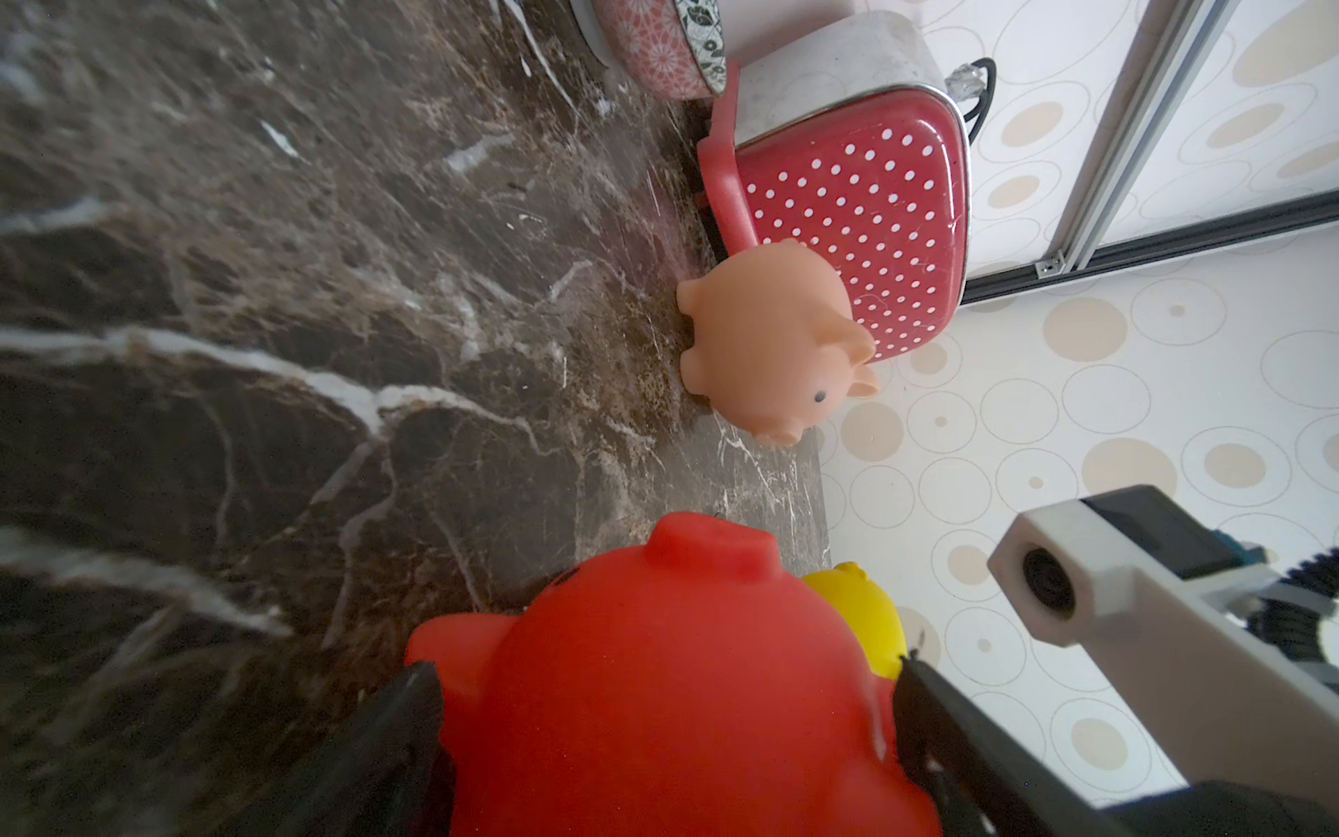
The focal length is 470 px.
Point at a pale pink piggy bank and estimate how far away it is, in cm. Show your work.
Position in the image: (778, 356)
Edge pixels: (725, 261), (812, 425)
Size in the image = √((812 − 725)² + (425 − 261)²) = 186 px
Physical size ≈ 10.8 cm
Depth = focal length × physical size / size in the image = 470 × 10.8 / 186 = 27.3 cm
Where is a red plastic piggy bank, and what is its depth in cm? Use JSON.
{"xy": [676, 702], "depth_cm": 8.1}
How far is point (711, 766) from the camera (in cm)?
7.5
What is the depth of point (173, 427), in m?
0.08
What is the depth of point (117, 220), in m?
0.08
